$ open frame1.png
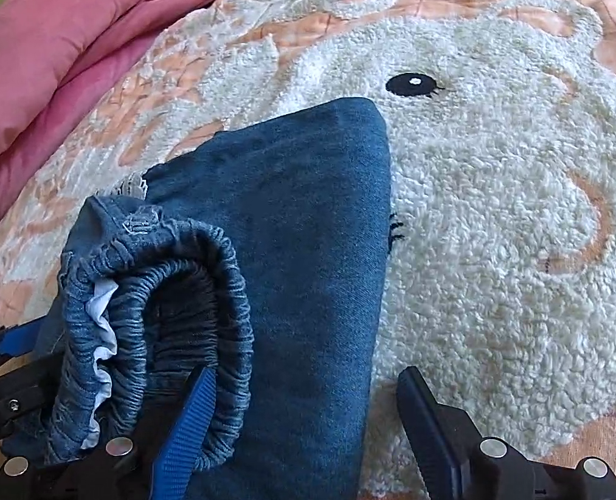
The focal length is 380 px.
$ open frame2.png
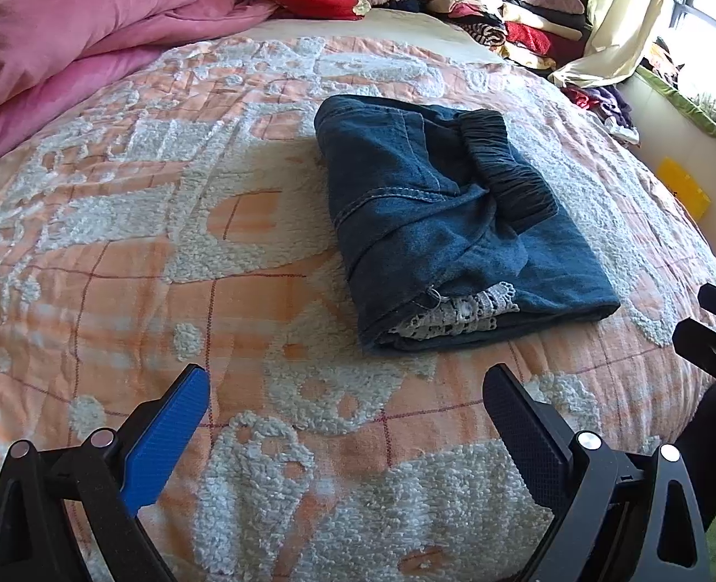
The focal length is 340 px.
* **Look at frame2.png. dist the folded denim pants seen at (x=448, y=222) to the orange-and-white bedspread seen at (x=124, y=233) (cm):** 19.4
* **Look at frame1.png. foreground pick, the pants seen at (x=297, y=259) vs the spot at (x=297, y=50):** pants seen at (x=297, y=259)
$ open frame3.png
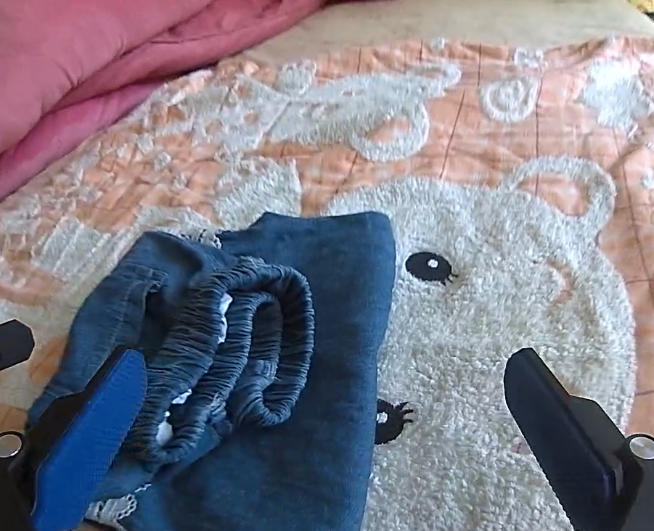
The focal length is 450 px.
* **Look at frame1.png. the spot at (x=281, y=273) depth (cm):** 12.6
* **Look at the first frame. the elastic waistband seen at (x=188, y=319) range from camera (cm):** 11.2
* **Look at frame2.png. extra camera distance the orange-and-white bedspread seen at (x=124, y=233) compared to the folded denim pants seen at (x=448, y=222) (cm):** 2.5
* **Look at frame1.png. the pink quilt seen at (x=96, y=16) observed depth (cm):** 45.3
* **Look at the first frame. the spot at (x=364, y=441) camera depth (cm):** 10.7
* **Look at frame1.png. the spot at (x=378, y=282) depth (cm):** 11.8
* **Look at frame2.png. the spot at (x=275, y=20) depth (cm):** 75.8
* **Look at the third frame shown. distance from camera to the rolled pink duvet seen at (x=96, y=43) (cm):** 52.3
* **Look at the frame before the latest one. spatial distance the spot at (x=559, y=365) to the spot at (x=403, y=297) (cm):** 12.1
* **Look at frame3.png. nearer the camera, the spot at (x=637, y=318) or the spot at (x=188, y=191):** spot at (x=637, y=318)
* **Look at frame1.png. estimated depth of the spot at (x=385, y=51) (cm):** 22.4
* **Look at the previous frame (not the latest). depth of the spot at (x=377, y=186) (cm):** 16.0
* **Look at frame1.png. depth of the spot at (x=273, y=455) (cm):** 10.0
